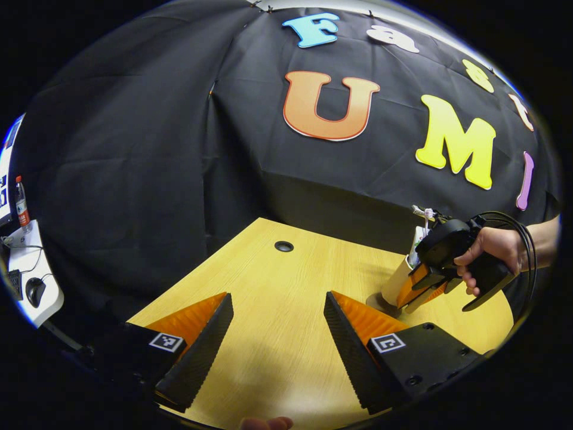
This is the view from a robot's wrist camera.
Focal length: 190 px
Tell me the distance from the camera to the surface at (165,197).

52.9 cm

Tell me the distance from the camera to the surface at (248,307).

25.7 cm

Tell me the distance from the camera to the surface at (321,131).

54.4 cm

